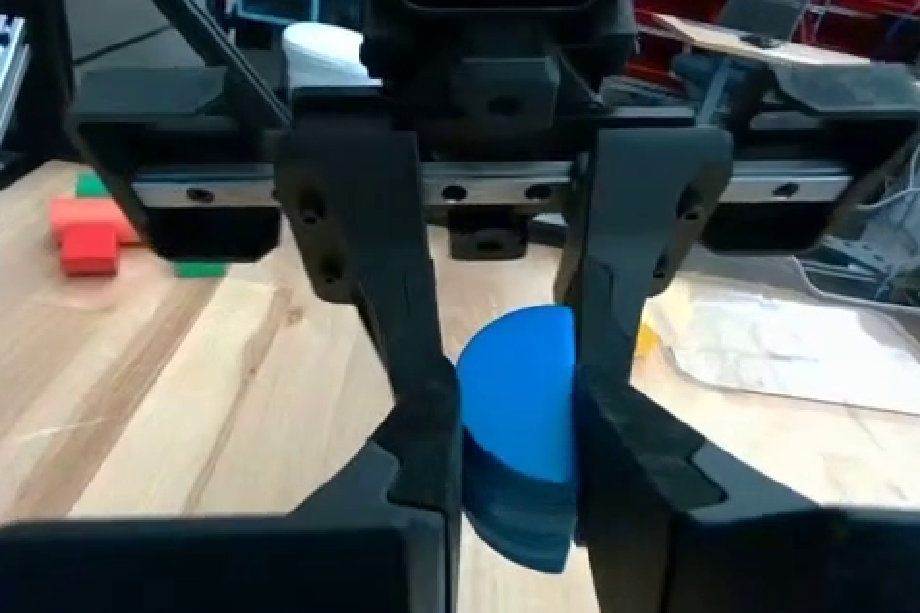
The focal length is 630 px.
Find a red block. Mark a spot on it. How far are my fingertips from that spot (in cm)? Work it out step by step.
Where the fingertips would meet: pixel (517, 391), depth ≈ 10.9 cm
Red block: pixel (89, 240), depth ≈ 38.4 cm
Ahead = object depth - fingertip depth = 38.4 - 10.9 = 27.5 cm
Right of the fingertips ≈ -23.7 cm
Down from the fingertips ≈ -4.6 cm
Total distance = √(ahead² + right² + down²) = √(27.5² + (-23.7)² + (-4.6)²) = 36.6 cm
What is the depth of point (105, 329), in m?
0.347
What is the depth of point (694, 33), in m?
2.809
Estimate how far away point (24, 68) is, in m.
0.456
